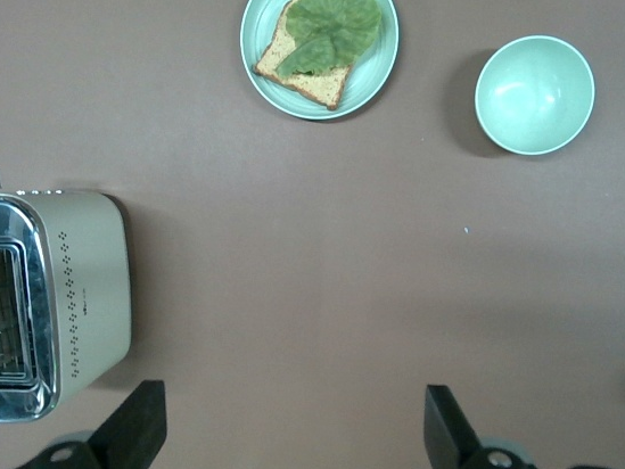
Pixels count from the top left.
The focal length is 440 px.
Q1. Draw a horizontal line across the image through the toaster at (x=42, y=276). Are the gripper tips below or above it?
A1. The gripper tips appear below the toaster at (x=42, y=276) in the image.

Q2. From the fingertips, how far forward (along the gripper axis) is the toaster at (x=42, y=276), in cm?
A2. It's 29.3cm.

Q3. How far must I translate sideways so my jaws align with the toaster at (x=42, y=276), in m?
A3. 0.283m left, approximately.

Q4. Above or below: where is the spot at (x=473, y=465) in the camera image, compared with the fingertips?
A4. In the camera image, the spot at (x=473, y=465) is below the fingertips.

